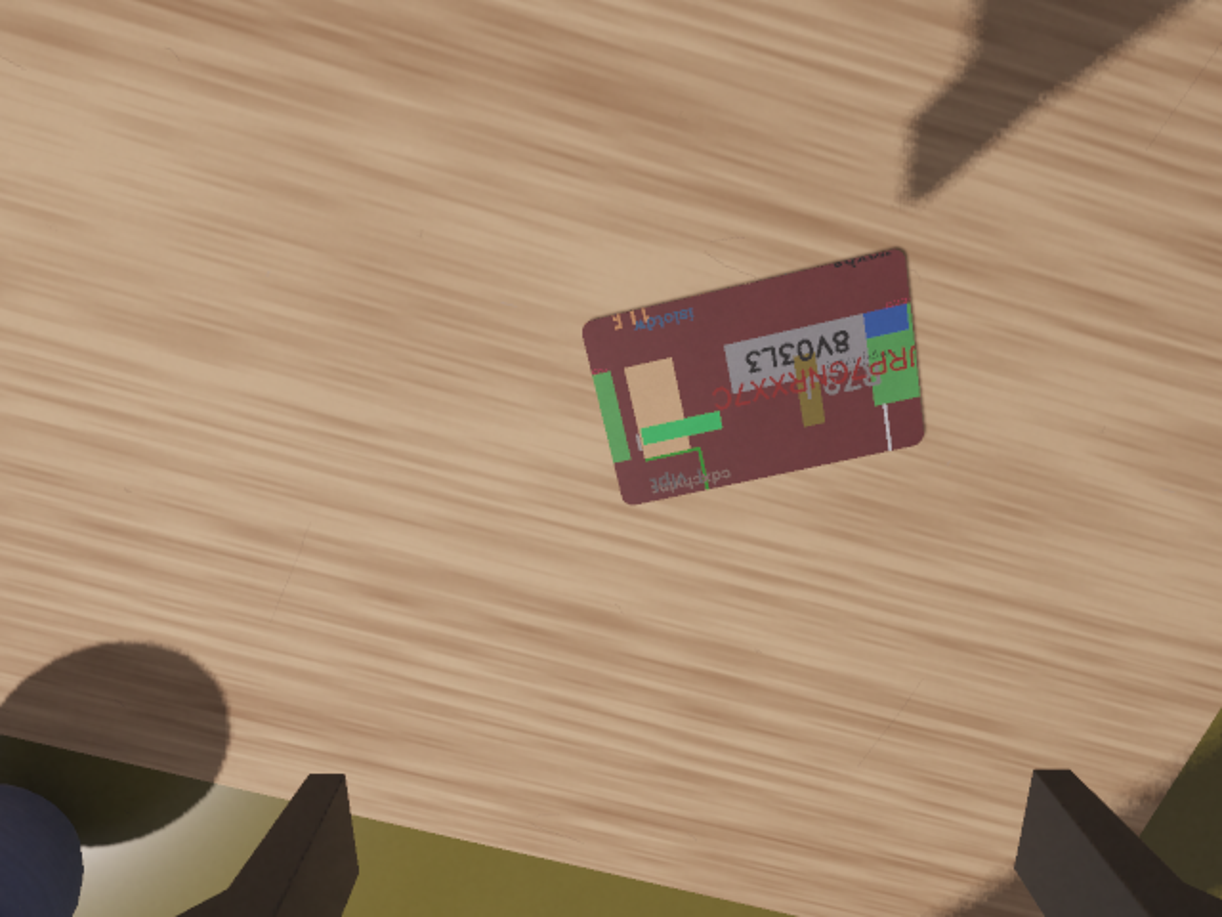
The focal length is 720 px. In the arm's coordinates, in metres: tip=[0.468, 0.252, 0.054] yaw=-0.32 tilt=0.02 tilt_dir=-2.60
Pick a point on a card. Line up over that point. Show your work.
Card: at (758, 379)
Where the gripper would land: (654, 528)
Gap right in the picture ≈ 0.029 m
Gap up in the picture ≈ 0.044 m
Picture right, in the arm's axes = (cos(yaw), sin(yaw)) = (cos(-0.32), sin(-0.32)) = (0.949, -0.315)
Picture up, in the arm's axes = (-sin(yaw), cos(yaw)) = (0.315, 0.949)
Move = gap right * picture right + gap up * picture up = 0.029 * (0.949, -0.315) + 0.044 * (0.315, 0.949) = (0.041, 0.033) m
Target = tip + move = (0.468, 0.252) + (0.041, 0.033) = (0.509, 0.285) m
Length of the move = sqrt(0.041^2 + 0.033^2) = 0.053 m
Lined up already (within 0.02 m)? 0.053 >= 0.02, so no
